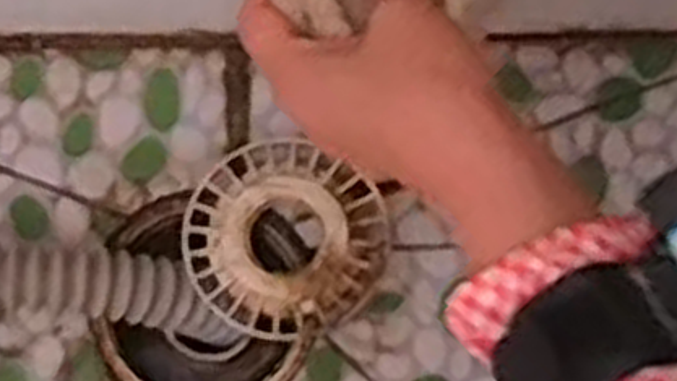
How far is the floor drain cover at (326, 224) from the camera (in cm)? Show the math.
Edges: (181, 240), (391, 240)
Real size ≈ 11.2 cm
Size in pixels = 391 - 181 = 210 px
Focal length ≈ 1260 px
Depth = focal length × real size / size in pixels = 1260 × 11.2 / 210 = 67.2 cm
